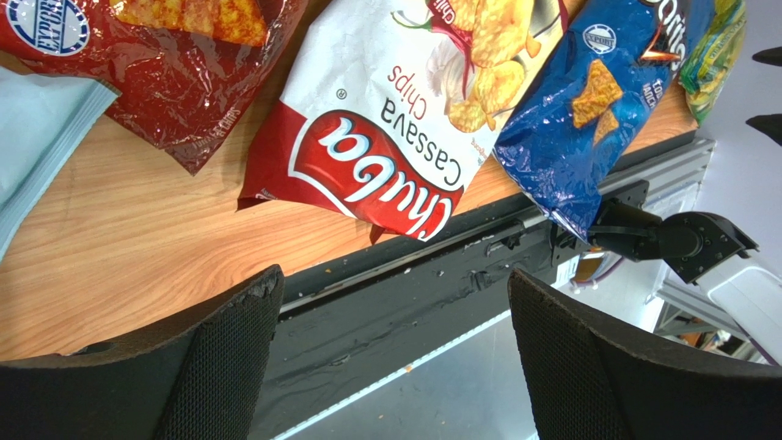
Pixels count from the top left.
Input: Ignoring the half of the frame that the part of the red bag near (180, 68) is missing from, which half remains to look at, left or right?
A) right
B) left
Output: B)
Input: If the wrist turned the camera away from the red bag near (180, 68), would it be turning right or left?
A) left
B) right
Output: B)
